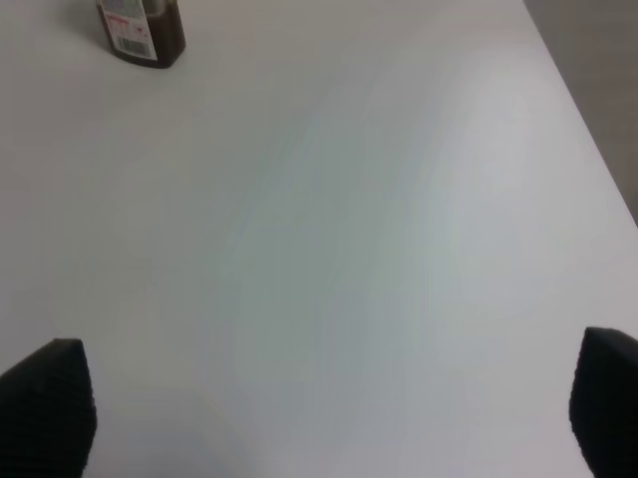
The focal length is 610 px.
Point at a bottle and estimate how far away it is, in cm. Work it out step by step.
Position in the image: (164, 35)
Opposite edges: (106, 34), (183, 34)
Size in the image = 183 - 106 = 77 px
Real size ~ 6.0 cm
Distance = focal length * real size / size in the image = 610 * 6.0 / 77 = 47.5 cm
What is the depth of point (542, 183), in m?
0.43
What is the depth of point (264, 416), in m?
0.32
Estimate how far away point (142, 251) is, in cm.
37.8
